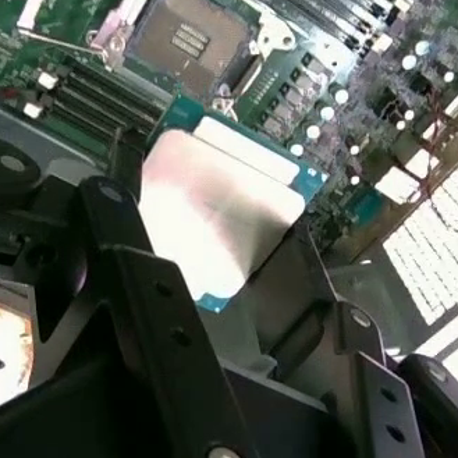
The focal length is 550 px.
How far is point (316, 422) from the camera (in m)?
0.090
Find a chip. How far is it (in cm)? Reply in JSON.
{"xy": [188, 38], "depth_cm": 30.7}
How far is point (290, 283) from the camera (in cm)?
14.1
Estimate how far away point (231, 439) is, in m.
0.069
